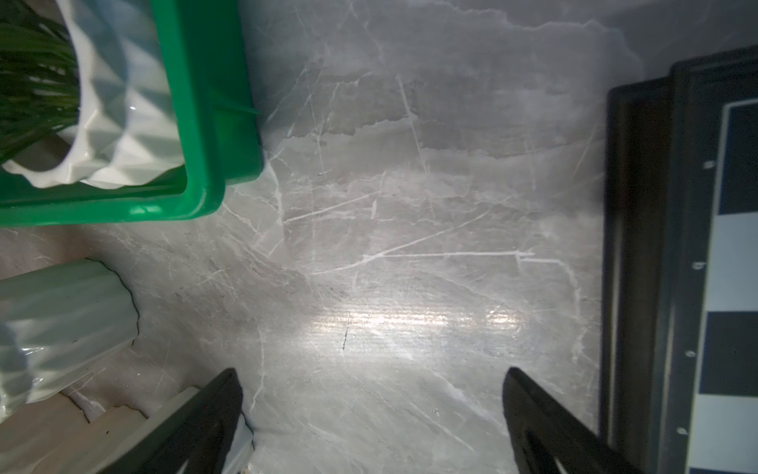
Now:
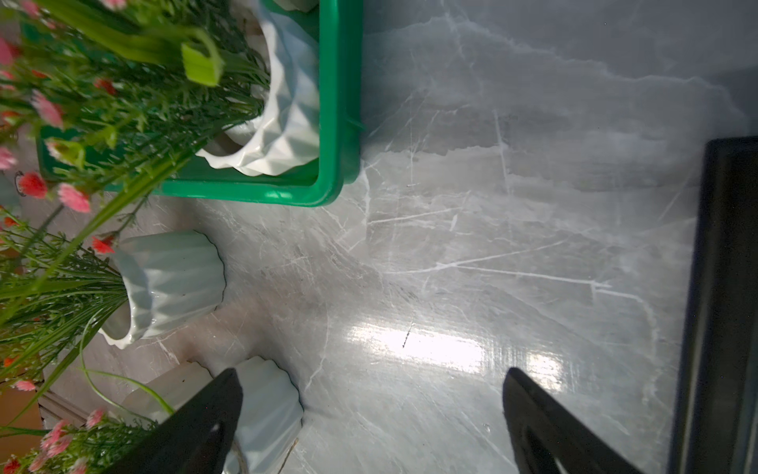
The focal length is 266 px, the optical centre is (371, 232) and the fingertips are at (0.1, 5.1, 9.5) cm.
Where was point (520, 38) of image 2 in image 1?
out of view
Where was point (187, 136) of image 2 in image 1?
out of view
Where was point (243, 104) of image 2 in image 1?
[63, 97]
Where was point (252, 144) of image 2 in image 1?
[77, 151]
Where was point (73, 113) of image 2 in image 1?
out of view
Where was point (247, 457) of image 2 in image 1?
out of view
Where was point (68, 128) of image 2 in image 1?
out of view
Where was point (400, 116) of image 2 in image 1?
[298, 94]
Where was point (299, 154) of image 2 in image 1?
[161, 154]
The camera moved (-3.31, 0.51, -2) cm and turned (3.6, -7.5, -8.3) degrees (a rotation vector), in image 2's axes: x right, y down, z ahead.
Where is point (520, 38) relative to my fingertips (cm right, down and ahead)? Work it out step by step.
Match in image 1: out of view, so can't triangulate
Depth ≈ 15.8 cm
Right of the camera ≈ 8.9 cm
Down from the camera ≈ -10.7 cm
From the fingertips = (right, down, depth) - fingertips = (8.9, -10.7, 15.8) - (0.1, 5.1, 9.5) = (8.8, -15.8, 6.3) cm
Would closing now pinch that exact spot? no
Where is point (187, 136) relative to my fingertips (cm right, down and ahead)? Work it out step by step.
Match in image 1: out of view, so can't triangulate
Depth ≈ 12.3 cm
Right of the camera ≈ -8.5 cm
Down from the camera ≈ -4.1 cm
From the fingertips = (right, down, depth) - fingertips = (-8.5, -4.1, 12.3) - (0.1, 5.1, 9.5) = (-8.6, -9.2, 2.8) cm
Would closing now pinch that exact spot? no
